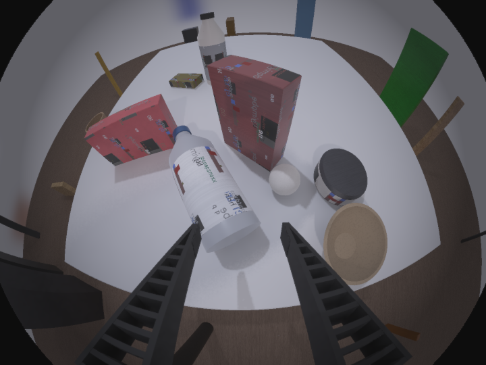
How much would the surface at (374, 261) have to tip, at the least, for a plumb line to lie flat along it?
33°
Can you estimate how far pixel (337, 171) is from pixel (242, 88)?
6 inches
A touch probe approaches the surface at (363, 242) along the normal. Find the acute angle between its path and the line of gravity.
47°
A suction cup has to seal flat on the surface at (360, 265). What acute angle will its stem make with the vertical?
50°
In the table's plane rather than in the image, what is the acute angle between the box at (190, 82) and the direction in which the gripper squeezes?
25°
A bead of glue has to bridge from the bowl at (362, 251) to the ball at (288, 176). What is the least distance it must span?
2 inches
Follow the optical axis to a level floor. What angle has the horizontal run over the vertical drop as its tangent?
25°
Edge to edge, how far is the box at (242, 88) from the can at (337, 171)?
2 inches
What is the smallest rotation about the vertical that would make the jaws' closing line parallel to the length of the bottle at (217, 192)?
61°
